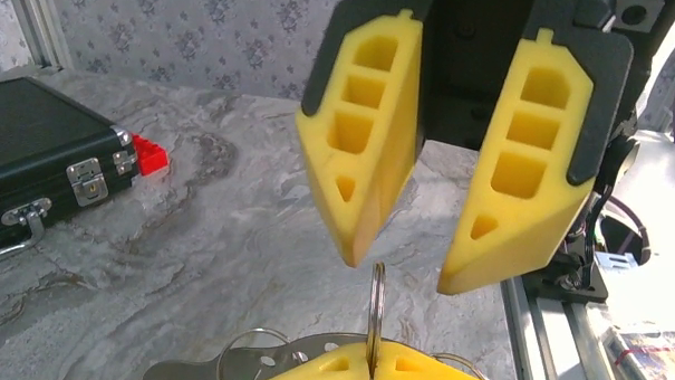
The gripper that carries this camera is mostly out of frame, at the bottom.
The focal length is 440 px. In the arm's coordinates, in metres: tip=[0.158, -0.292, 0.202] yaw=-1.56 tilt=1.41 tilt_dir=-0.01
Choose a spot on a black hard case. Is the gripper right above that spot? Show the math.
Black hard case: at (50, 134)
Where the gripper would land: below the image
Offset right in the image ≈ -0.273 m
Offset up in the image ≈ 0.293 m
Image right, in the arm's axes = (cos(yaw), sin(yaw)) = (cos(-1.56), sin(-1.56)) = (0.011, -1.000)
Image up, in the arm's axes = (-sin(yaw), cos(yaw)) = (1.000, 0.011)
Move = offset right * image right + offset up * image up = -0.273 * (0.011, -1.000) + 0.293 * (1.000, 0.011) = (0.290, 0.276) m
Target = tip + move = (0.158, -0.292) + (0.290, 0.276) = (0.448, -0.016) m
Length of the move = sqrt(0.290^2 + 0.276^2) = 0.400 m
Lined up (within 0.02 m)? 0.400 >= 0.02, so no
